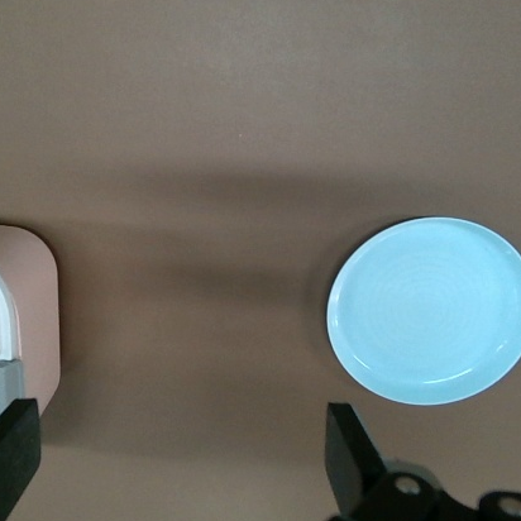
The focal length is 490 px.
Is the light blue dish seen at (434,300) on the left or right of the gripper as seen in the photo? Answer in a sentence. With respect to the fingers, the light blue dish seen at (434,300) is located on the right.
tcp to the light blue dish seen at (434,300) along the approach axis, how far
Answer in a sentence. Depth-wise, along the approach, the light blue dish seen at (434,300) lies in front of the fingers by 11.4 inches.
